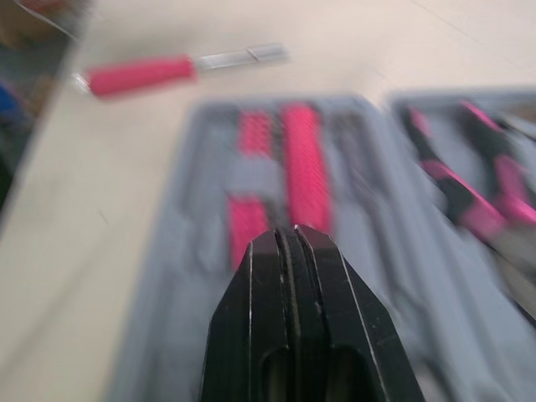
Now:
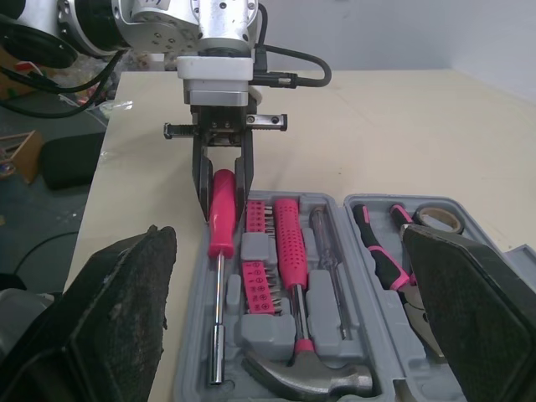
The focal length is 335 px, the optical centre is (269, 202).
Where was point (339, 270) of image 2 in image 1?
[380, 205]
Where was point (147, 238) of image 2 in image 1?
on the gripper
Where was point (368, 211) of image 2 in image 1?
[423, 119]
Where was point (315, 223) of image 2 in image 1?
[342, 139]
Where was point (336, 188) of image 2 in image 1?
[374, 93]
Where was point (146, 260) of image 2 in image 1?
on the gripper
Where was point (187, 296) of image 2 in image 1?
[150, 252]
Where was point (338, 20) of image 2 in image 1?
out of view
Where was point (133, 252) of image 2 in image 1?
on the gripper
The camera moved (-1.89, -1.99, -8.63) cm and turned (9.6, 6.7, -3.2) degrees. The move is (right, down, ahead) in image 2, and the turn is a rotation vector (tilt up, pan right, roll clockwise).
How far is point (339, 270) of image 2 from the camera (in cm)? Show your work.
Same point in image 1: (380, 205)
Lens distortion: small
Corrected for the turn = (380, 205) rotated by (-9.6, -6.7, 3.2) degrees = (337, 266)
Disparity in y = 266 − 270 = -4 px, too small to triangulate
Depth ≈ 24.2 cm
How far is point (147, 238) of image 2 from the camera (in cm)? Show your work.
Same point in image 1: it moves with the camera, so can't triangulate
Depth ≈ 8.5 cm
